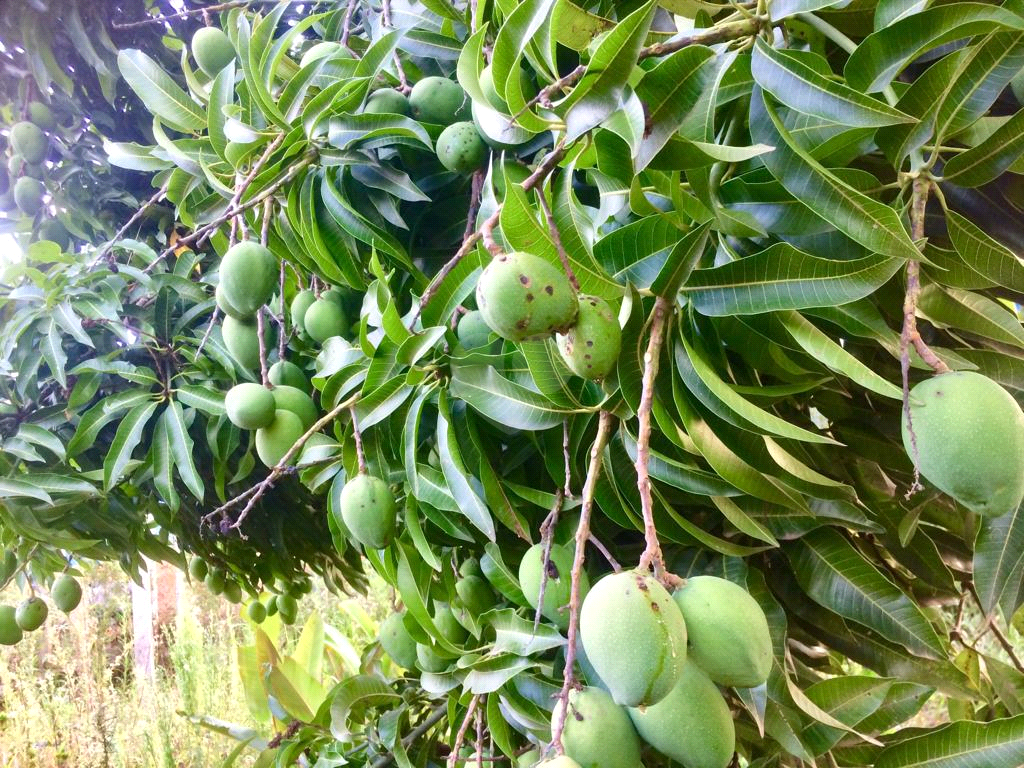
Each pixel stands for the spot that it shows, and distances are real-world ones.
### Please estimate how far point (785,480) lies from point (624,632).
30.9 cm

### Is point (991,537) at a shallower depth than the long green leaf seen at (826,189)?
no

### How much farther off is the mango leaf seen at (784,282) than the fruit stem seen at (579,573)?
12.2 cm

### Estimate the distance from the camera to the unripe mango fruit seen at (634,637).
65.0 cm

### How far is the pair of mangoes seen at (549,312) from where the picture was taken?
74.5 cm

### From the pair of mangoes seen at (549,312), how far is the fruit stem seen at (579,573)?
20.7 cm

